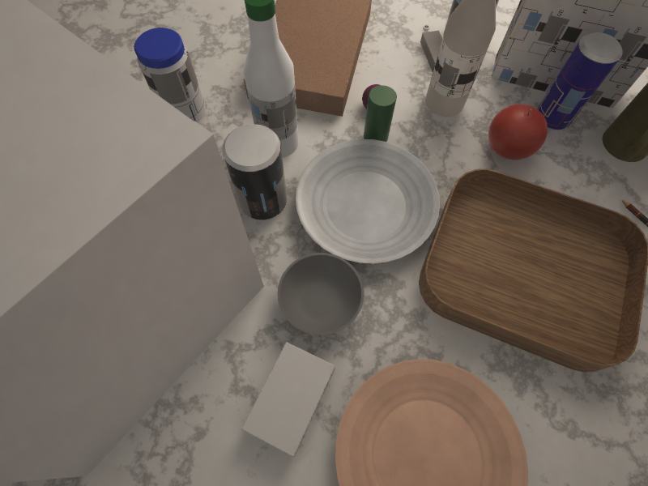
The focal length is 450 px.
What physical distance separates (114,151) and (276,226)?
0.320 m

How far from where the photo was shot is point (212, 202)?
13.69 inches

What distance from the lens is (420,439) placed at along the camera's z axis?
1.599 ft

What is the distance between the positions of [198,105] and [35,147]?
0.383 m

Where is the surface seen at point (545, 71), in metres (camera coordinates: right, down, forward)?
(0.332, -0.257, 0.675)

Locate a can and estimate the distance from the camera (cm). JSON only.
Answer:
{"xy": [256, 170], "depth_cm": 49.8}

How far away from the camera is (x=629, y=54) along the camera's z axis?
61.2cm

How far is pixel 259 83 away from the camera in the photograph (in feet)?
1.710

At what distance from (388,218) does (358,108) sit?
0.645 ft

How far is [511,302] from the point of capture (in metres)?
0.555

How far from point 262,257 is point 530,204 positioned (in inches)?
14.53

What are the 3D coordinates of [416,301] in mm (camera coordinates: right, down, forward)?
(115, 73, 558)

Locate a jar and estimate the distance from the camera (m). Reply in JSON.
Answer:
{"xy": [170, 70], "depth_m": 0.574}

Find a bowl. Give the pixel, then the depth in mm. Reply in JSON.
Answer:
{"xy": [320, 293], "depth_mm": 557}

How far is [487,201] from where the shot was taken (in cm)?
61.7

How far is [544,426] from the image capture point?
1.633 feet

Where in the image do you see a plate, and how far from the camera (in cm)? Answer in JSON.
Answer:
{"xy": [368, 201], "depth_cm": 61.4}

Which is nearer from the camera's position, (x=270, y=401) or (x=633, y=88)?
(x=270, y=401)

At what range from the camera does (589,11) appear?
0.581 m

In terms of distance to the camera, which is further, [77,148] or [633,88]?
[633,88]

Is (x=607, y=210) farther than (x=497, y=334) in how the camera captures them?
Yes
